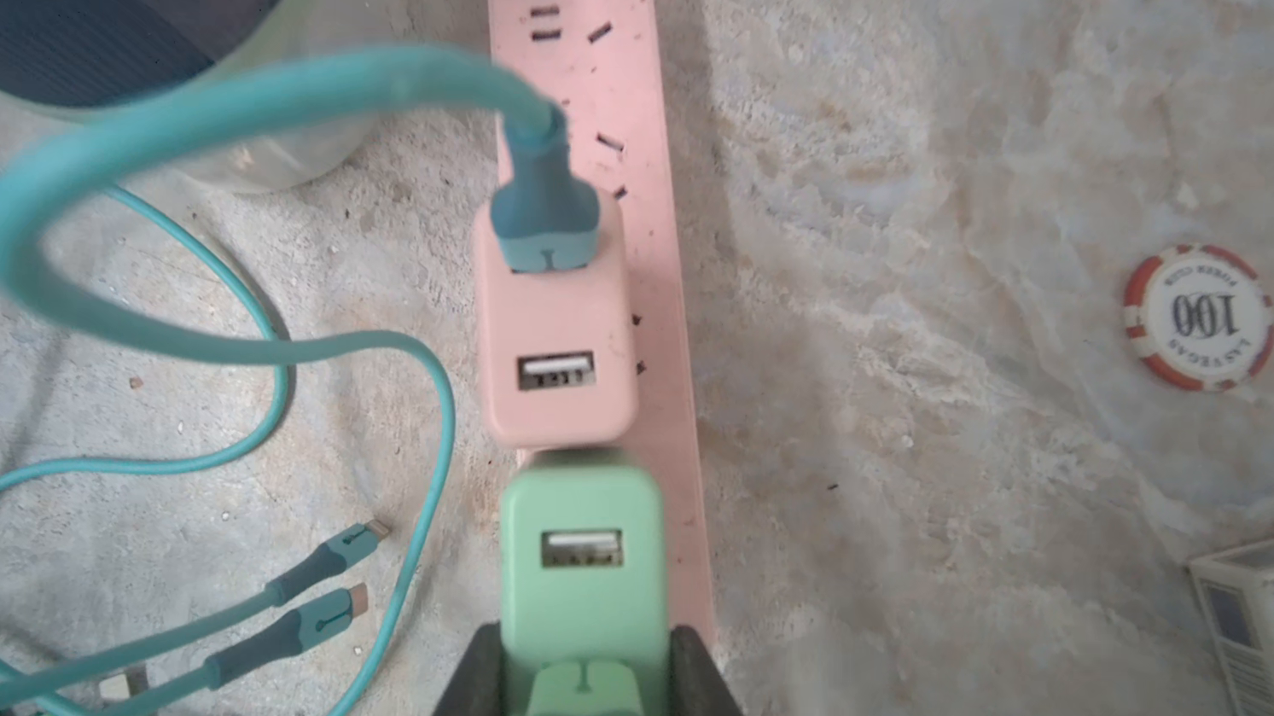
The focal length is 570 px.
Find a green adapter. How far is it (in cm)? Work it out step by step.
Position in the image: (584, 520)
Edges: (500, 626), (667, 626)
Span in the image = 667 - 500 = 167 px
Physical span ≈ 2.4 cm
Distance from the camera = focal length × physical span / span in the image = 570 × 2.4 / 167 = 8.2 cm
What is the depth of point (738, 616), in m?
0.164
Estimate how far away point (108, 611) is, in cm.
16.7
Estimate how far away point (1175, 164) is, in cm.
17.9
